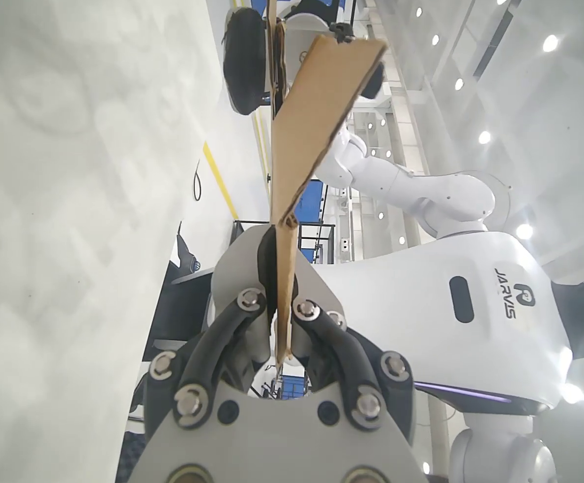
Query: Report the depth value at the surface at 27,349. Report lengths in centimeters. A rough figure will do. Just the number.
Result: 14
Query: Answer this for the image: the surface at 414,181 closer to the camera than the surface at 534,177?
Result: yep
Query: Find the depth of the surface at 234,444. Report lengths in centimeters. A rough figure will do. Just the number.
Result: 5
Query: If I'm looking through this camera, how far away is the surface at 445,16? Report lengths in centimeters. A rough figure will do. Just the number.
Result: 465
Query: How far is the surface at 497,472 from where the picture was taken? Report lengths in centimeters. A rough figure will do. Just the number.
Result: 28
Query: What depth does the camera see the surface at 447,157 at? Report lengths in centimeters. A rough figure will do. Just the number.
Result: 472
